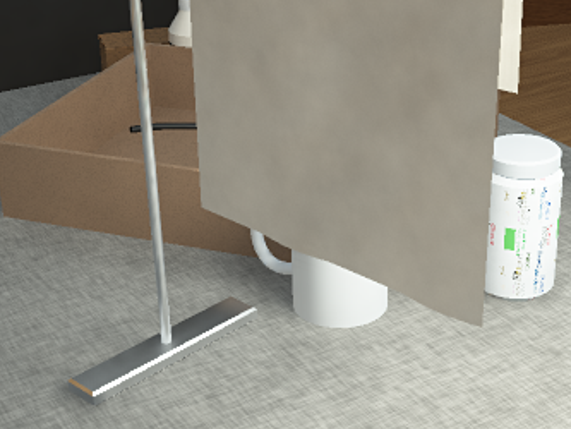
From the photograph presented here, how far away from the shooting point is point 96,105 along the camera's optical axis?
4.106 feet

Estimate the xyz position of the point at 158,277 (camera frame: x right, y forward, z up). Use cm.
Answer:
(-9.2, 87.3, -4.6)

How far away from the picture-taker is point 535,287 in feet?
3.12

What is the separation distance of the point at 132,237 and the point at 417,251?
0.47 meters

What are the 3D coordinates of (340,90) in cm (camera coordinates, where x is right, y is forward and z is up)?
(3.1, 66.6, 6.9)

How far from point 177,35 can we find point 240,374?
56.1 cm

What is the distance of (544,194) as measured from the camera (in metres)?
0.92

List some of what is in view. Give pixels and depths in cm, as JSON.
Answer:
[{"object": "jar", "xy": [523, 217], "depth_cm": 92.0}]

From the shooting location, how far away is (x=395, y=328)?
0.93 meters

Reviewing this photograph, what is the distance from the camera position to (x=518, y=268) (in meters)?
0.94

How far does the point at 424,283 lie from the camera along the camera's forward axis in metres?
0.66

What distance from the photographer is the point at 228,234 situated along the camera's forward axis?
104.3 centimetres

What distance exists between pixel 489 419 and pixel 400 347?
0.360 feet

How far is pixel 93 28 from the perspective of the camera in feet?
5.31
